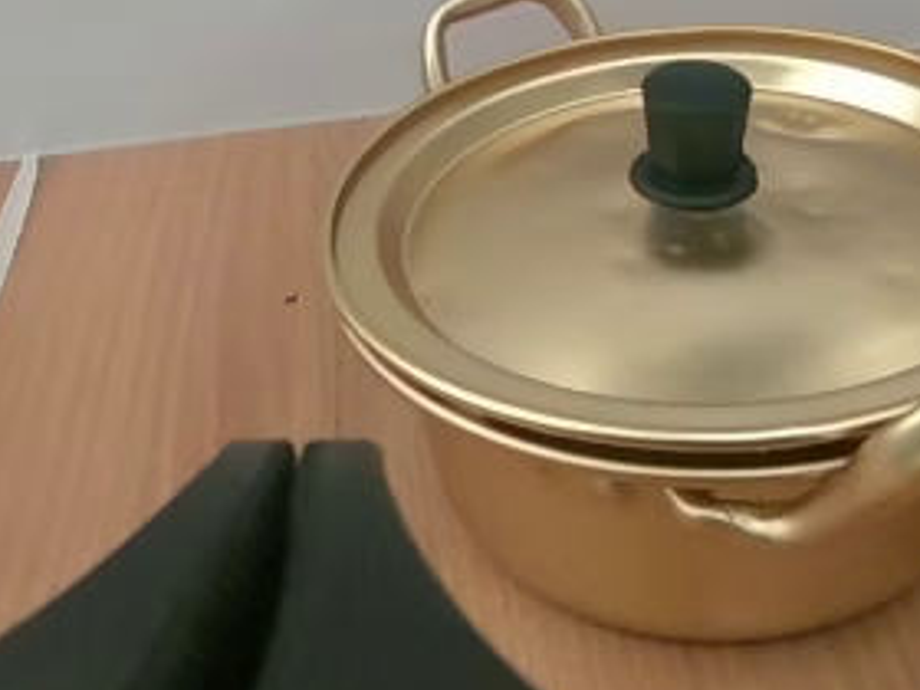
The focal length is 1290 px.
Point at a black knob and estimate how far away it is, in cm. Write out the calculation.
Position in the image: (694, 165)
Edges: (694, 60), (694, 208)
Apparent size = 208 - 60 = 148 px
True size ≈ 3.2 cm
Distance from the camera = focal length · true size / apparent size = 1290 · 3.2 / 148 = 27.9 cm
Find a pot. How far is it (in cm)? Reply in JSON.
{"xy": [724, 297], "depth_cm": 25.5}
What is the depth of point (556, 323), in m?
0.257
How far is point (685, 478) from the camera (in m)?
0.222
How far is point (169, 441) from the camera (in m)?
0.350
